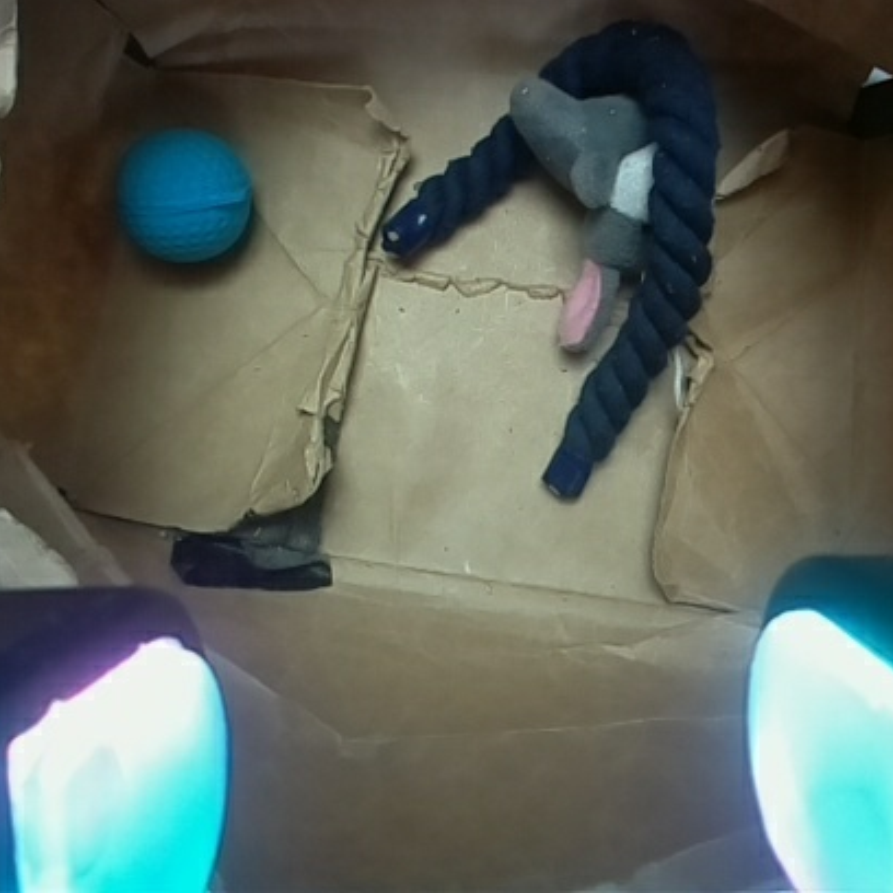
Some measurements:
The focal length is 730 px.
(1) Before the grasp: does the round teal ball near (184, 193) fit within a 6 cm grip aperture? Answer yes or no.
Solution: Yes
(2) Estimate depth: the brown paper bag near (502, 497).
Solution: 22.6 cm
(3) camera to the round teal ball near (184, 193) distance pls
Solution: 20.7 cm
